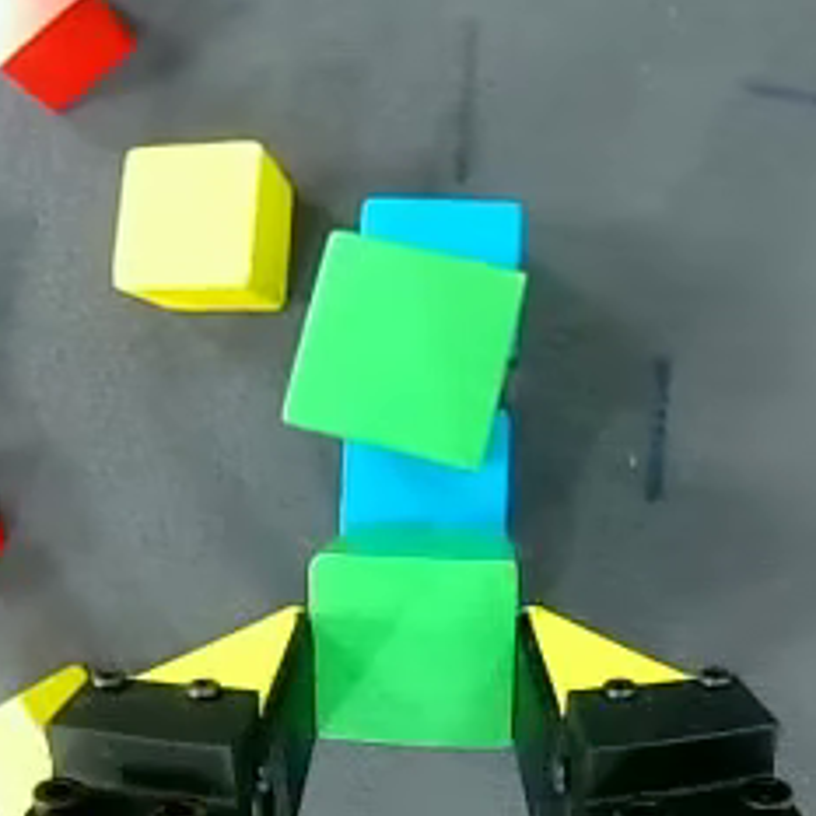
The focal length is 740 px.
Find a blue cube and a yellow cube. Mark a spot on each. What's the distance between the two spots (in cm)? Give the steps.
Blue cube: pixel (390, 488), depth ≈ 13.1 cm
Yellow cube: pixel (201, 225), depth ≈ 13.8 cm
Gap in the image plane ≈ 6.2 cm
Depth gap = 13.8 - 13.1 = 0.7 cm
Distance = sqrt(gap in the image plane^2 + depth gap^2) = sqrt(6.2^2 + 0.7^2) = 6.2 cm
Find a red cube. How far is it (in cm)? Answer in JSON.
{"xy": [47, 26], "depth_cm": 14.7}
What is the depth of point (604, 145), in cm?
16.7
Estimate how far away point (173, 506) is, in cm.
16.2
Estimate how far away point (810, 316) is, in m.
0.161
